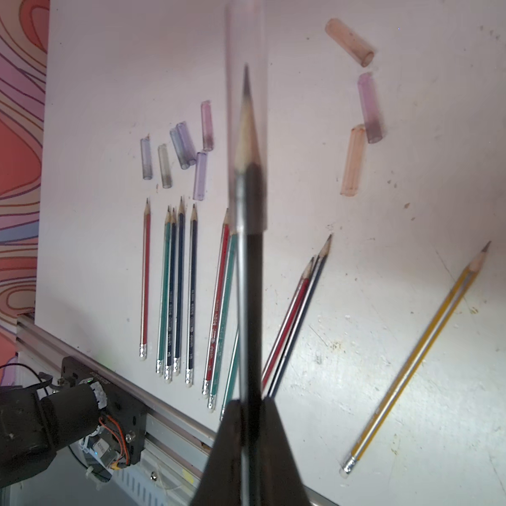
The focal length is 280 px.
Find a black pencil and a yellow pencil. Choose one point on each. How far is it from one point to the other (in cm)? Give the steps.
Black pencil: pixel (249, 307), depth ≈ 9.1 cm
Yellow pencil: pixel (419, 355), depth ≈ 19.8 cm
Difference in the image plane ≈ 12.8 cm
Depth difference = 19.8 - 9.1 = 10.7 cm
Total distance = √(difference in the image plane² + depth difference²) = √(12.8² + 10.7²) = 16.7 cm
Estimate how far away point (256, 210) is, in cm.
8.2
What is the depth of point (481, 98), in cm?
18.5
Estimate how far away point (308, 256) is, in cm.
24.3
